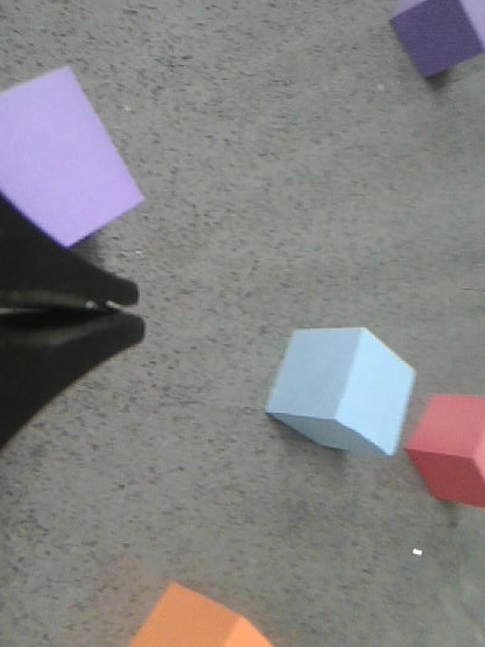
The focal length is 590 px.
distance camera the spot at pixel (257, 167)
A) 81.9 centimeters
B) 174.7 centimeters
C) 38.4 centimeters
C)
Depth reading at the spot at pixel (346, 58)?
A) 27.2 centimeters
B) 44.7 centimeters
B)
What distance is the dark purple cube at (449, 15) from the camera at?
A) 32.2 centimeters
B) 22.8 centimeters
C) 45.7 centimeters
C)
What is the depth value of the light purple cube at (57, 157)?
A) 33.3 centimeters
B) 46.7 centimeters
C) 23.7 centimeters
C)
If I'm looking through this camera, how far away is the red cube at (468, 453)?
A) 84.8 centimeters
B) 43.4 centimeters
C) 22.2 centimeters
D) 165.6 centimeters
B)
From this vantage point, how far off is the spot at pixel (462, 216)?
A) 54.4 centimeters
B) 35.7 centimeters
A)
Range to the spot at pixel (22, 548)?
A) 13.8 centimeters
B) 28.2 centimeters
B)
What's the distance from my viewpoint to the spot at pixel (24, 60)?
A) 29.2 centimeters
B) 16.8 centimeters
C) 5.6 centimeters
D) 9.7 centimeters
A)
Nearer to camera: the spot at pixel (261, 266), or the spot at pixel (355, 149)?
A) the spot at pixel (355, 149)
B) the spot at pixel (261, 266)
B)
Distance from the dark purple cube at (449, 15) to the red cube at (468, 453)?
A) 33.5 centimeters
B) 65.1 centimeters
A)
